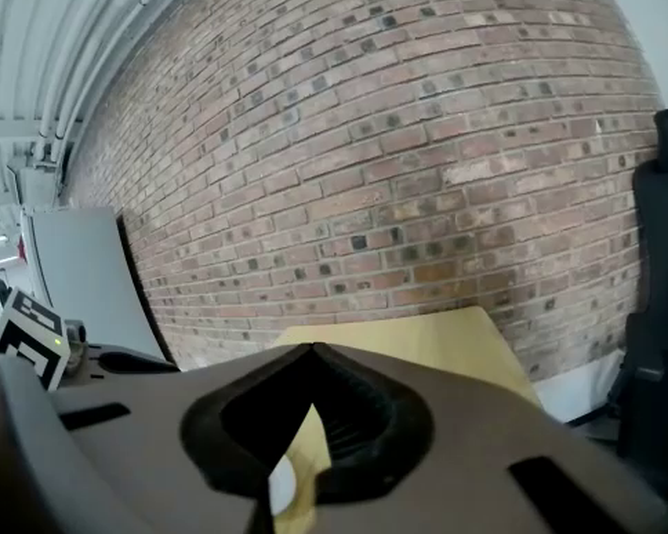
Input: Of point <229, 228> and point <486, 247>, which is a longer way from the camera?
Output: point <229, 228>
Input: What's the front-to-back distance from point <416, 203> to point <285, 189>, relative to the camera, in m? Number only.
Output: 0.077
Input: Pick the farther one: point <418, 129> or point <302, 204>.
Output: point <302, 204>
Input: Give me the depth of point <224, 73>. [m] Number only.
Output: 0.492
